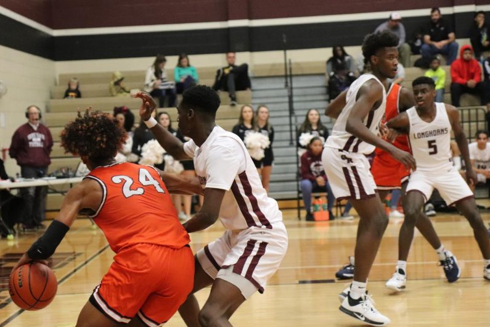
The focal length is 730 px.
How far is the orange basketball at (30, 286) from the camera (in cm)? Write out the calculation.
Edge pixels: (8, 286), (57, 286)
True span ≈ 22.3 cm
Apparent span = 57 - 8 = 49 px
Depth = focal length × true span / apparent span = 730 × 22.3 / 49 = 332.2 cm
